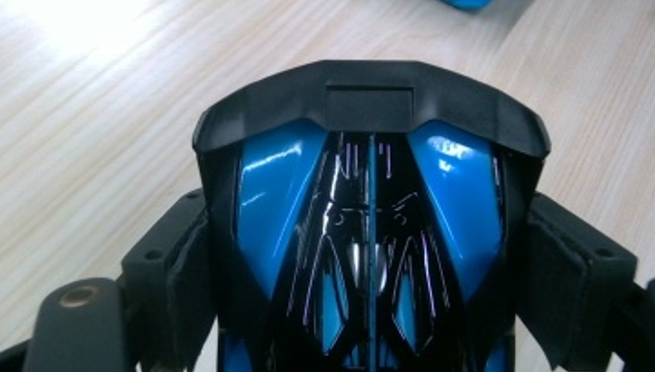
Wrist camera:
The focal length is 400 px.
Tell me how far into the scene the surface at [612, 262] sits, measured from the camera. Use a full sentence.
Measured from the camera, the surface at [612, 262] is 62 millimetres away.

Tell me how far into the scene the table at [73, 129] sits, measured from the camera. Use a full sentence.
Measured from the camera, the table at [73, 129] is 167 millimetres away.

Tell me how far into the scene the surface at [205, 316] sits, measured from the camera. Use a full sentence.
Measured from the camera, the surface at [205, 316] is 76 millimetres away.

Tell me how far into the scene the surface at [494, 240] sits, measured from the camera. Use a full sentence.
Measured from the camera, the surface at [494, 240] is 75 millimetres away.

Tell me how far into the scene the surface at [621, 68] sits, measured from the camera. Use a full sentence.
Measured from the camera, the surface at [621, 68] is 192 millimetres away.

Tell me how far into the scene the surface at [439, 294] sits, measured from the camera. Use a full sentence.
Measured from the camera, the surface at [439, 294] is 75 millimetres away.

